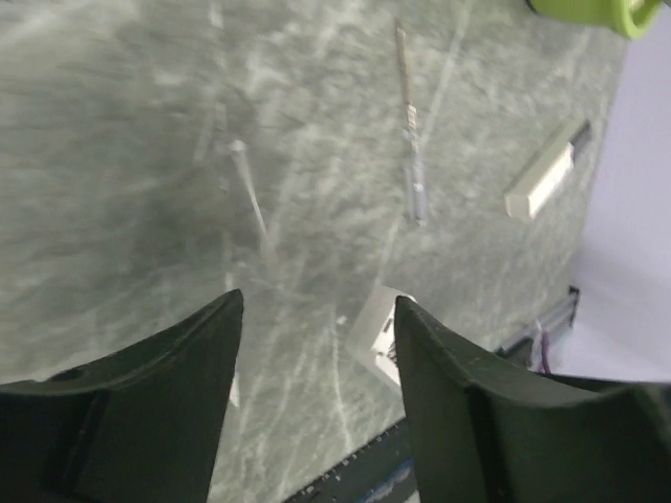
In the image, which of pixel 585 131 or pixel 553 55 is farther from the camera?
pixel 585 131

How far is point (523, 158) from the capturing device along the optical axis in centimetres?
41.9

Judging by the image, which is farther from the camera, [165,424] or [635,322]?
[635,322]

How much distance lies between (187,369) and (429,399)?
0.06 m

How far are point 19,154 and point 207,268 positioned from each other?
90 mm

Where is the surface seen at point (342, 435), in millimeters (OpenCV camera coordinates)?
(7, 146, 329)

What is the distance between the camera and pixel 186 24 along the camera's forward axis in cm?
17.0

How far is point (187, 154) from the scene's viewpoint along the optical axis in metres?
0.18

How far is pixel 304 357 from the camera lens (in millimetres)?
274

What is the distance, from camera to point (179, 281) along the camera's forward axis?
0.652 feet

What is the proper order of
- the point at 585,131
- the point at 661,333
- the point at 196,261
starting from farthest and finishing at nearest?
the point at 661,333, the point at 585,131, the point at 196,261

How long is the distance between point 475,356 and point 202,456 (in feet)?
0.25

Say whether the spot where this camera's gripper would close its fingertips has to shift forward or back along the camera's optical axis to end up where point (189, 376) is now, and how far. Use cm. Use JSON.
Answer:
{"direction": "back", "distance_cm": 5.3}

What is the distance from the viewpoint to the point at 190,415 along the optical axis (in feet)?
0.32

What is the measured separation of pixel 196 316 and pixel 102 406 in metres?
0.06

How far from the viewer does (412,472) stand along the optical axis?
0.42 meters

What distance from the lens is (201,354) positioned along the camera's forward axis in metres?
0.10

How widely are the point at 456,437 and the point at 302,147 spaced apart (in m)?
0.18

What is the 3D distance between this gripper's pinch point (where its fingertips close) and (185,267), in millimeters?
84

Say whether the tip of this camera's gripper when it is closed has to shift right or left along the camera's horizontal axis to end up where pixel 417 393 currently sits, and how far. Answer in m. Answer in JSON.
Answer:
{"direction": "right", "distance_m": 0.028}

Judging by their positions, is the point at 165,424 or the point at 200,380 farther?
the point at 200,380

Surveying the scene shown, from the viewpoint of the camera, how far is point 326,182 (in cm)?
24.6

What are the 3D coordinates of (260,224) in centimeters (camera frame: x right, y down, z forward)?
(-4.0, -1.6, 22.2)

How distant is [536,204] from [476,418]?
1.309ft

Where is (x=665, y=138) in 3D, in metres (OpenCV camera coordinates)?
(0.459, -0.160, 0.562)

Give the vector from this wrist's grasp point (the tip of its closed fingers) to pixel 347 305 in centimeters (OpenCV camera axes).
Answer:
(1.5, 1.9, 14.1)

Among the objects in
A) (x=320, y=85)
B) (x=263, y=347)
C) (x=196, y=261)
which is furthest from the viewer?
(x=263, y=347)
